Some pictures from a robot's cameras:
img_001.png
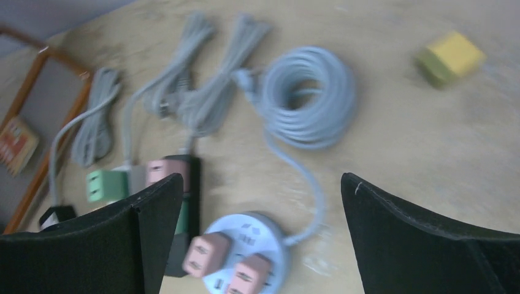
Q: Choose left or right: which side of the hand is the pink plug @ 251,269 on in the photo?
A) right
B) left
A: B
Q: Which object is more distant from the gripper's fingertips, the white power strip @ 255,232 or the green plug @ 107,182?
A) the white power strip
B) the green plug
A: B
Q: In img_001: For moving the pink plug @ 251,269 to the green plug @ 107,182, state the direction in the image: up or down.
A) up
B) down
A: A
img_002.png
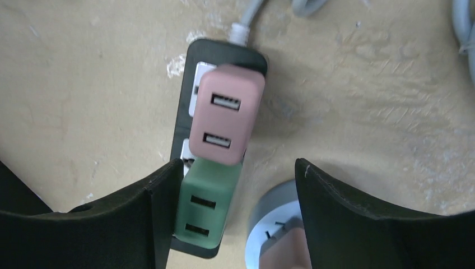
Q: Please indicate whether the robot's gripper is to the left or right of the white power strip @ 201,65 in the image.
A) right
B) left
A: A
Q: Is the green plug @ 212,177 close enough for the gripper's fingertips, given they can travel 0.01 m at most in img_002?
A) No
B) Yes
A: A
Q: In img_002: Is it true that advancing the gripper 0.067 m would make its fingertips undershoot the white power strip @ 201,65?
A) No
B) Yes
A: A
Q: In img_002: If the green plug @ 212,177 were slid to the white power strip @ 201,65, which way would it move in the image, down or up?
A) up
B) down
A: A
